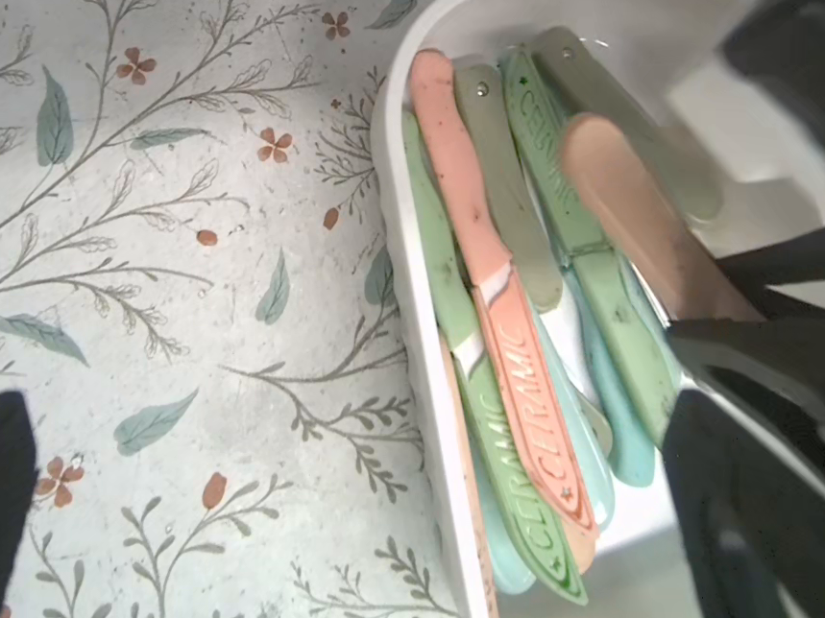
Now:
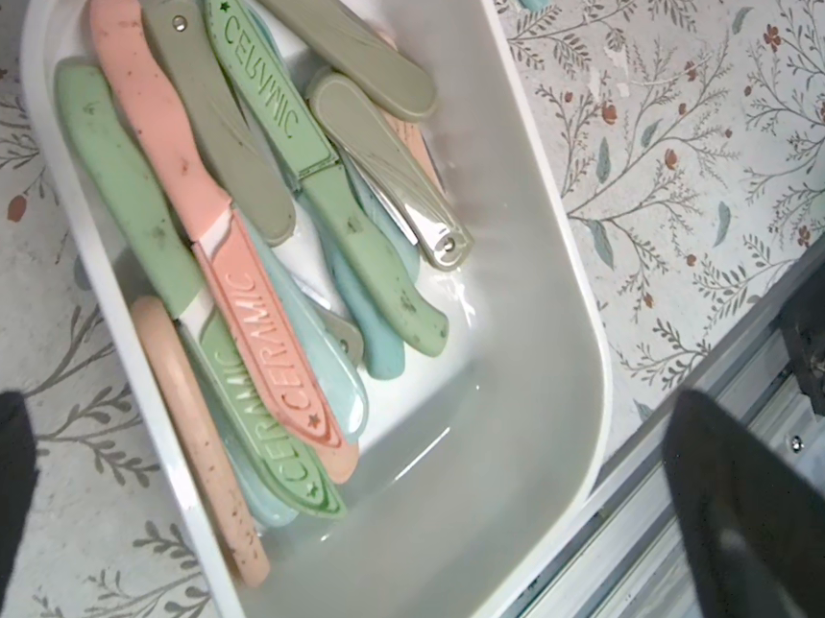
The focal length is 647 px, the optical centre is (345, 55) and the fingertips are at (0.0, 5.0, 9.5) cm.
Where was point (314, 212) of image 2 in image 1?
[579, 291]
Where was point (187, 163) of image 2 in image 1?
[478, 213]
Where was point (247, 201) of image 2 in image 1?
[521, 263]
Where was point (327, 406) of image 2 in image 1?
[582, 484]
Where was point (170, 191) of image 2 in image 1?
[459, 235]
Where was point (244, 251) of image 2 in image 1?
[518, 308]
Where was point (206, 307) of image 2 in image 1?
[477, 350]
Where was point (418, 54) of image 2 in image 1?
[703, 160]
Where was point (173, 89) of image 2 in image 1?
[471, 145]
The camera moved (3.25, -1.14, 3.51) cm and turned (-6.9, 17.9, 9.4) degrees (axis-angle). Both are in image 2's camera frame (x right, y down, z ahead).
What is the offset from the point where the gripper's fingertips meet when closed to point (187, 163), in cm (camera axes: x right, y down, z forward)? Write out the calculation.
In image 1: (478, 213)
Lens distortion: small
Corrected for the turn = (478, 213) rotated by (6.9, -17.9, -9.4) degrees = (291, 123)
Disparity in x = 291 − 187 = 104 px
Pixels from centre = 291 − 345 = -54 px
Depth = (focal length × move right − pixels from centre × move ahead) ÷ disparity = (647 × 3.25 − (-54) × 3.51) ÷ 104 = (2102.75 − (-189.54)) ÷ 104 = 2292.29 ÷ 104 = 22.0 cm
Right of the camera ≈ -5.4 cm
Down from the camera ≈ 3.5 cm
From the fingertips = (right, down, depth) − fingertips = (-5.4, 3.5, 22.0) − (0.0, 5.0, 9.5) = (-5.4, -1.5, 12.5) cm
Between the fingers? no
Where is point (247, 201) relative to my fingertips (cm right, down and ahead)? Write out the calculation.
In image 1: (521, 263)
Lens distortion: small
Corrected for the turn = (521, 263) rotated by (6.9, -17.9, -9.4) degrees = (336, 160)
Disparity in x = 336 − 247 = 89 px
Pixels from centre = 336 − 345 = -9 px
Depth = (focal length × move right − pixels from centre × move ahead) ÷ disparity = (647 × 3.25 − (-9) × 3.51) ÷ 89 = (2102.75 − (-31.59)) ÷ 89 = 2134.34 ÷ 89 = 24.0 cm
Right of the camera ≈ -3.6 cm
Down from the camera ≈ 5.0 cm
From the fingertips = (right, down, depth) − fingertips = (-3.6, 5.0, 24.0) − (0.0, 5.0, 9.5) = (-3.6, 0.0, 14.5) cm
Between the fingers? no
